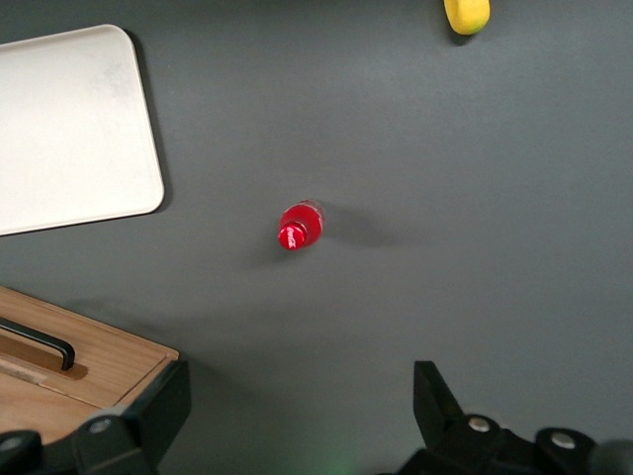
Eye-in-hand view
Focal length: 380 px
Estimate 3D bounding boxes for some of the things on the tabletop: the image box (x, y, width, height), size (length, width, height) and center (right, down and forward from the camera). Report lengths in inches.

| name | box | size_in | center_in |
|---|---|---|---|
| red bottle | [278, 200, 46, 50] | [1.7, 1.7, 7.1] | [-0.6, -0.9, 19.0] |

